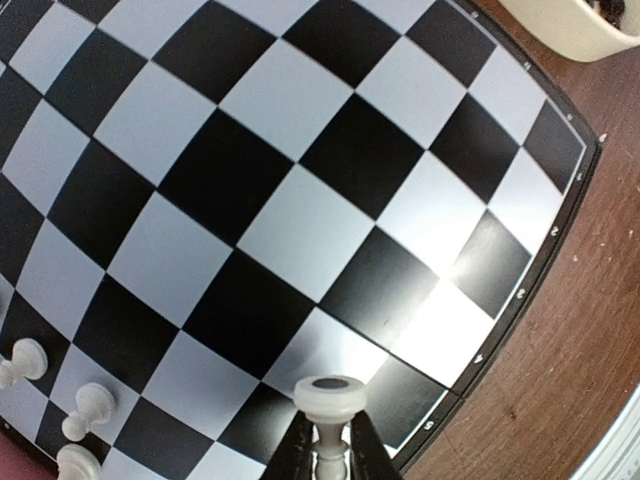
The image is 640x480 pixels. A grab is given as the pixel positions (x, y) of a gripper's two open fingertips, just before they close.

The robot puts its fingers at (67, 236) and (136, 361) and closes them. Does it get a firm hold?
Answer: No

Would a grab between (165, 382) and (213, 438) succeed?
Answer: No

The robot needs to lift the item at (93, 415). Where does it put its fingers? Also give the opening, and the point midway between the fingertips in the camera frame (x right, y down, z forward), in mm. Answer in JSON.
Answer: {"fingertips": [[63, 363], [126, 443]], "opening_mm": 36, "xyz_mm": [-83, 55, 90]}

